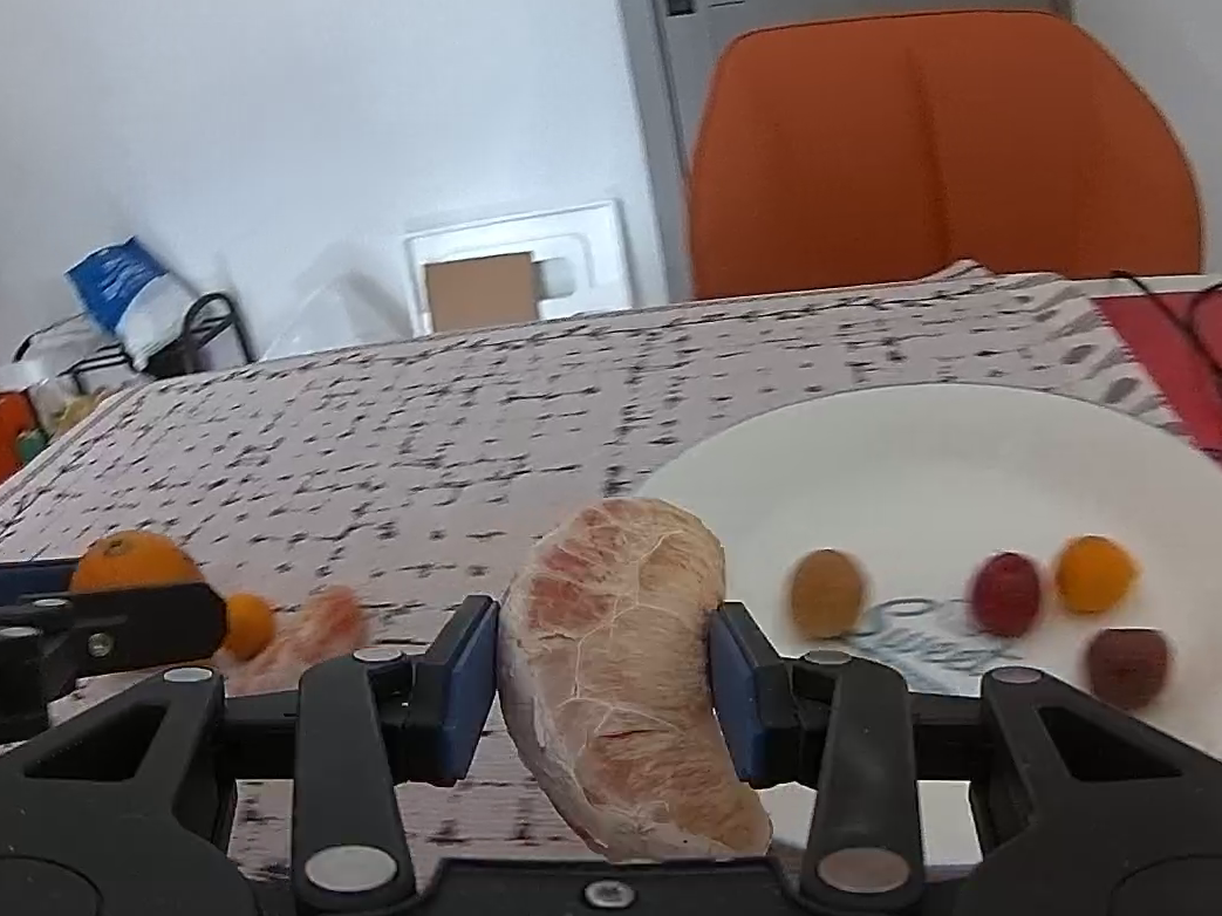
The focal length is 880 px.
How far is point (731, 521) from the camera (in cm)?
28.8
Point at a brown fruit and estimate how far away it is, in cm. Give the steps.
Position in the image: (828, 594)
Edges: (787, 595), (866, 595)
Size in pixels = 866 - 787 = 79 px
Real size ≈ 2.3 cm
Distance = focal length · real size / size in pixels = 880 · 2.3 / 79 = 25.6 cm
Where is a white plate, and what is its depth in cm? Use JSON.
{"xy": [920, 483], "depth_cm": 29.5}
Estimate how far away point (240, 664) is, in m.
0.289
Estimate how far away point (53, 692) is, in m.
0.132
